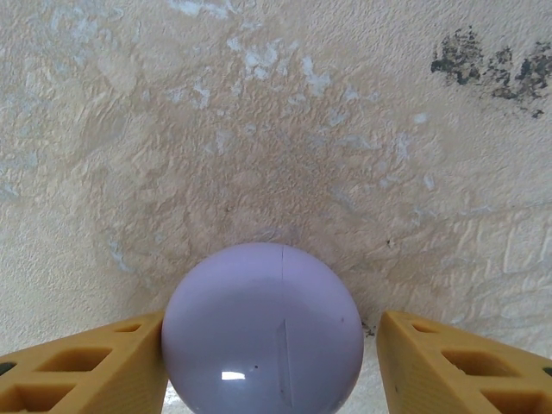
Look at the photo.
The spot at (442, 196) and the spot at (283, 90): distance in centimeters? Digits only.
4.9

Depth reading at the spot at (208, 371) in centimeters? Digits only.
7.3

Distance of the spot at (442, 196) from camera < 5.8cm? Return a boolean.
False

